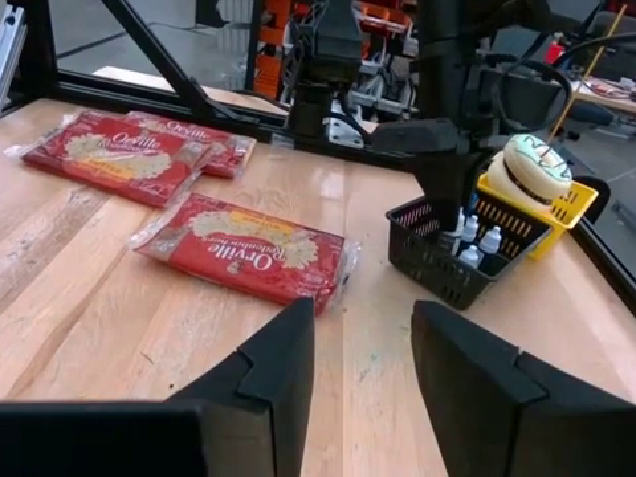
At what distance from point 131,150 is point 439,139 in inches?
12.79

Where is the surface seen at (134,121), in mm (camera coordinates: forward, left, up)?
(506, 217, 138)

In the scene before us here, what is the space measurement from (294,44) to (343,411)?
432 mm

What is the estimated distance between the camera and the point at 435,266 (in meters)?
0.373

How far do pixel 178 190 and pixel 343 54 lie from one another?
265 millimetres

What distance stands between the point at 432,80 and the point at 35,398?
0.346 m

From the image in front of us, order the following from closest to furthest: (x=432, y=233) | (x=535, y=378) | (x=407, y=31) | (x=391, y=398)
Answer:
(x=535, y=378)
(x=391, y=398)
(x=432, y=233)
(x=407, y=31)

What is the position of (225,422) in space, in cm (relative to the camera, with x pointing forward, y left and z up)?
(3.9, 0.9, -1.7)

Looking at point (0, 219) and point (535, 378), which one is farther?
point (0, 219)

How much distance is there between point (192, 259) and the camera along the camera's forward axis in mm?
341

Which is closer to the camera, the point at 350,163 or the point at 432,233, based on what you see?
the point at 432,233

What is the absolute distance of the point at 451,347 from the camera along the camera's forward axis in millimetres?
79

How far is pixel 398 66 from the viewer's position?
2070mm

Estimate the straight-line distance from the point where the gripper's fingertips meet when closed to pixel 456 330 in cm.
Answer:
3.0

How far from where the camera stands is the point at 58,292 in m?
0.308

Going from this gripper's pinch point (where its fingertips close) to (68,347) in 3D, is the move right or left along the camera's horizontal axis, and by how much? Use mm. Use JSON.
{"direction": "left", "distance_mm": 171}

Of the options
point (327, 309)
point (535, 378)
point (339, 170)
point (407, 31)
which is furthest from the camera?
point (407, 31)

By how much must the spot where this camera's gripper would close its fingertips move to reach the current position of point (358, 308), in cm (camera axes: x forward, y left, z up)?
(24.7, -2.2, -3.8)

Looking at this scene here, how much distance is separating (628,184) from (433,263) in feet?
11.525

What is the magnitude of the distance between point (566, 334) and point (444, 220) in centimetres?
15.0

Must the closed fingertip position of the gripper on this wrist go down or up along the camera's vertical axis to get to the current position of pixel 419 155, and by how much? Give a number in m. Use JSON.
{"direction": "up", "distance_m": 0.088}

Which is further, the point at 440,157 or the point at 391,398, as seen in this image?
the point at 440,157

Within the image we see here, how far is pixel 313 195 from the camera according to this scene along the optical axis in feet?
1.639

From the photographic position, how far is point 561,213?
18.76 inches

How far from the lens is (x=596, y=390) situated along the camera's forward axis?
0.061 meters

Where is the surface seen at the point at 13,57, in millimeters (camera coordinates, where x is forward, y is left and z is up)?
(512, 365, 217)

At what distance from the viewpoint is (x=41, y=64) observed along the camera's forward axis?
0.553 m
